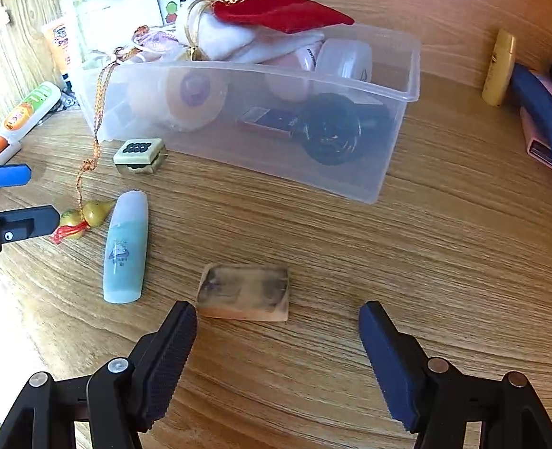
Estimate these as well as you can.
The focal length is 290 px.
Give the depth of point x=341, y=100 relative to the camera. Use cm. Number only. 12.3
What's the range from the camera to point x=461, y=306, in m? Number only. 0.120
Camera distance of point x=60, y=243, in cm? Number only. 15.6
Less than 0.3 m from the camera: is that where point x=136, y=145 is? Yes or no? yes
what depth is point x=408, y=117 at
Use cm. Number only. 23.7
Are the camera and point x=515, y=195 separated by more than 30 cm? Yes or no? no
